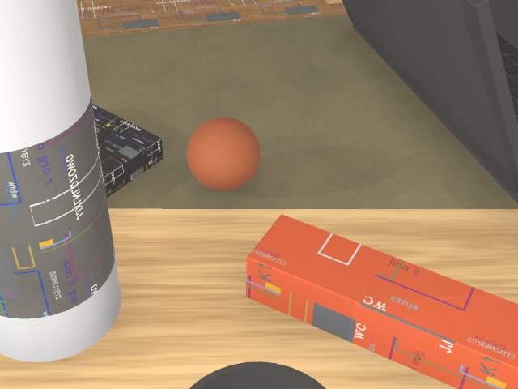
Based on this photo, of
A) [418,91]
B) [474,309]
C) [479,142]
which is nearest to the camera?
[474,309]

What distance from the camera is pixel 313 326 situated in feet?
1.471

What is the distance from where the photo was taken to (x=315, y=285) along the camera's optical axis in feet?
1.397

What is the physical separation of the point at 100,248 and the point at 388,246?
0.686ft

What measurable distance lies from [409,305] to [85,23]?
220.0cm

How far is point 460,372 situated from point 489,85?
0.586ft

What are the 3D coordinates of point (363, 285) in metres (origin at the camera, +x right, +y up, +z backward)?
(0.063, -0.055, -0.426)

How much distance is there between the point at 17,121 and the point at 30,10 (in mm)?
51

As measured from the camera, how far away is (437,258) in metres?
0.498

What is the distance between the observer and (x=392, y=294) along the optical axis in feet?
1.381

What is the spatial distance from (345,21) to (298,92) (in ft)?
0.511

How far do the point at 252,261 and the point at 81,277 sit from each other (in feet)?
0.345

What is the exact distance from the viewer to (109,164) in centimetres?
53.4

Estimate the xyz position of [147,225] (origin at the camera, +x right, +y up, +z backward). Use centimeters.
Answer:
(-8.1, -2.3, -51.6)

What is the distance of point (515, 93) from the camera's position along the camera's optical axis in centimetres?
64.1

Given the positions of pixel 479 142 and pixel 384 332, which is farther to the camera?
pixel 479 142

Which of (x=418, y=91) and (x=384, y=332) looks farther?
(x=418, y=91)

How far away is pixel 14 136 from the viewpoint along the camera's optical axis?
0.322 meters

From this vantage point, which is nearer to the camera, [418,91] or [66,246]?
[66,246]

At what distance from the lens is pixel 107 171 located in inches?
20.78

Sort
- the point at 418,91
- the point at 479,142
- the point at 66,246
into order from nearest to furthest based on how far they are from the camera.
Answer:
the point at 66,246 → the point at 479,142 → the point at 418,91

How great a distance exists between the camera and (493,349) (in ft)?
1.286

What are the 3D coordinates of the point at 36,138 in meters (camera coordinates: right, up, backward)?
(-0.103, 0.026, -0.328)
